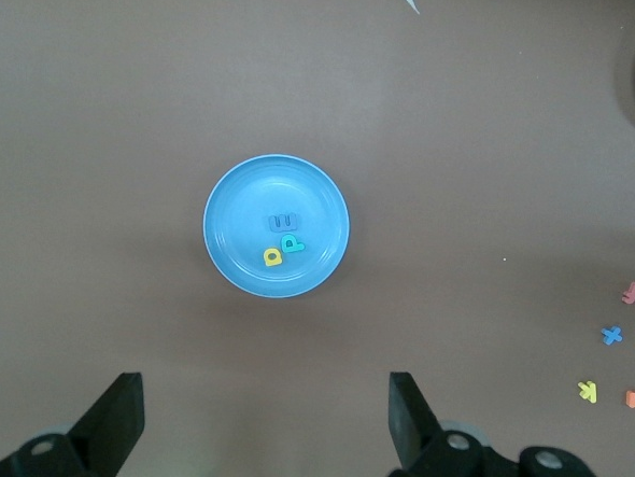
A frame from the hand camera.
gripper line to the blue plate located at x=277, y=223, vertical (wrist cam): up: 0.025 m
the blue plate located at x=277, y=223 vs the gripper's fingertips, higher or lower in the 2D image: higher
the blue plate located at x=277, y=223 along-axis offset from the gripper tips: 0.427 m
